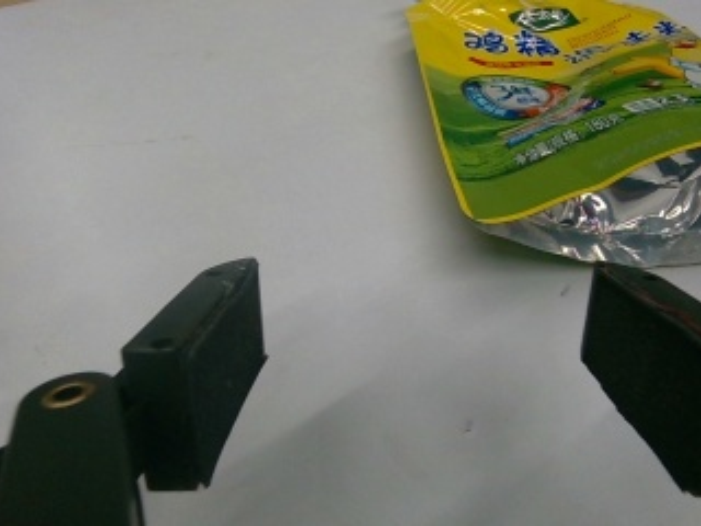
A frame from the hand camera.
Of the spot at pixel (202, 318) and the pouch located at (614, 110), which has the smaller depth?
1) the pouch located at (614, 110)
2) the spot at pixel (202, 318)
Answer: 2
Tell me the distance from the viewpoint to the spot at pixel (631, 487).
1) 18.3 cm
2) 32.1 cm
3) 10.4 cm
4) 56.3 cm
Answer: 3
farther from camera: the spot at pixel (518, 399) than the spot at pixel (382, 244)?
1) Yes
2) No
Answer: 2
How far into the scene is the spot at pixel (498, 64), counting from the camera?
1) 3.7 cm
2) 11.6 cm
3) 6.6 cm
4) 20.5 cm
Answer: 4
